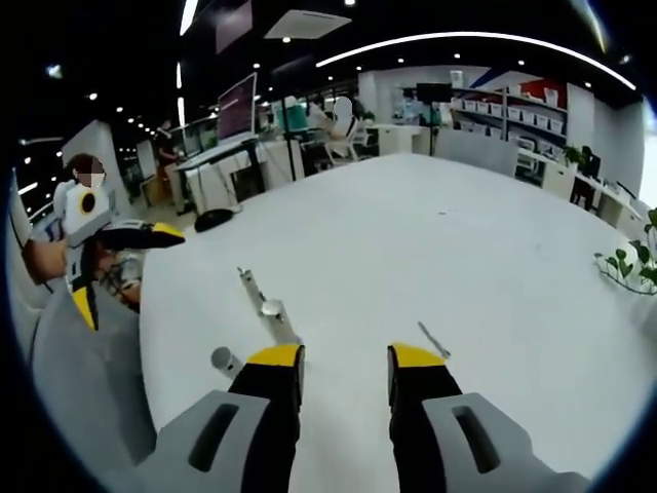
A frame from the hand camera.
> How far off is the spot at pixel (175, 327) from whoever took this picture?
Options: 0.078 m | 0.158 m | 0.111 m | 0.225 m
0.225 m
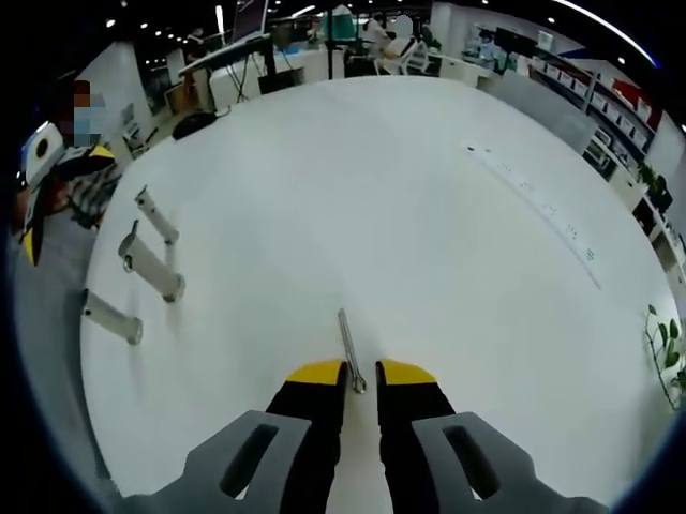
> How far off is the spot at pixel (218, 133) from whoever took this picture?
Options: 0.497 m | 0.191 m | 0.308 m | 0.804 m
0.308 m
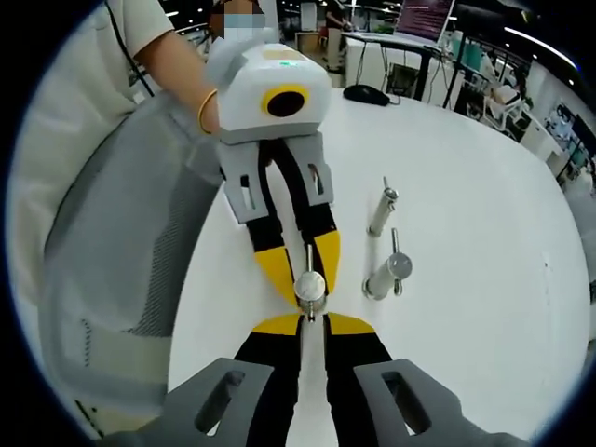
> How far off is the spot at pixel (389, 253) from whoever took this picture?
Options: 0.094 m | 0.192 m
0.192 m
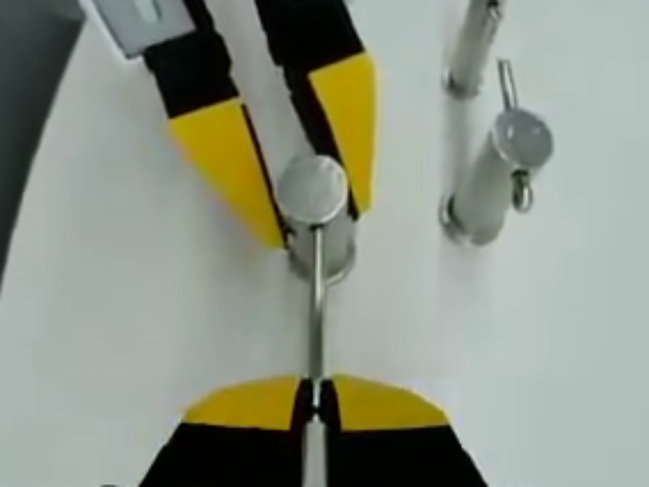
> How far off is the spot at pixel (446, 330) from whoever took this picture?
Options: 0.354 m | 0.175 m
0.175 m
